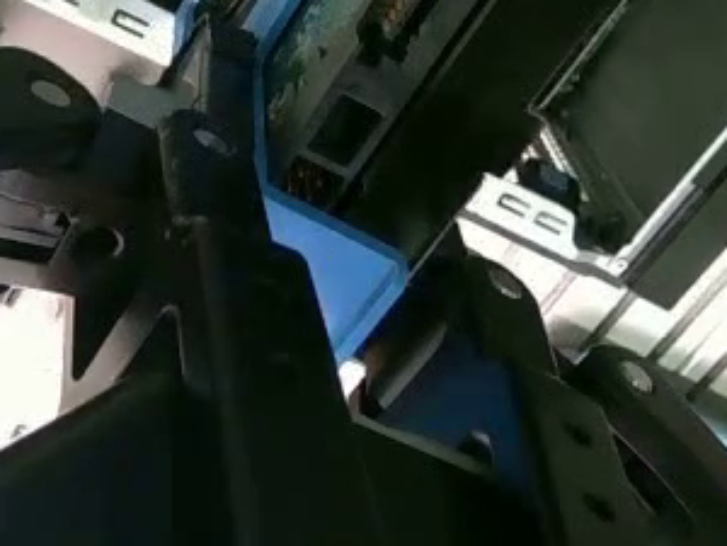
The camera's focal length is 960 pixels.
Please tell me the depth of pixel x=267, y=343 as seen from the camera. approximately 8.7 centimetres
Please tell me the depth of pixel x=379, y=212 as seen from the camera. approximately 13.9 centimetres
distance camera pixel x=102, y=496 approximately 7.4 centimetres
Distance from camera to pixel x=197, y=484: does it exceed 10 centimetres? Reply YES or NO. NO
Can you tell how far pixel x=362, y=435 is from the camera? approximately 9.6 centimetres
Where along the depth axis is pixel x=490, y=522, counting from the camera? approximately 9.5 centimetres
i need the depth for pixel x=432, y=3 approximately 12.7 centimetres
